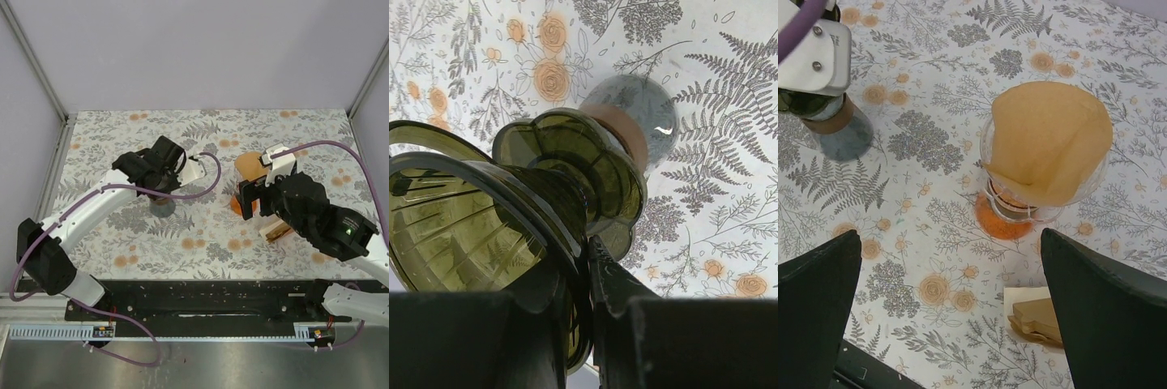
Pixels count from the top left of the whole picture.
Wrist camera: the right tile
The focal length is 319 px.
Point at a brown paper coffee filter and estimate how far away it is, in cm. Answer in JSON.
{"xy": [1051, 138], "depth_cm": 29.3}
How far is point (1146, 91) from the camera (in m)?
0.516
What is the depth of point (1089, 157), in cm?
24.4
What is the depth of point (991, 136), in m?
0.257
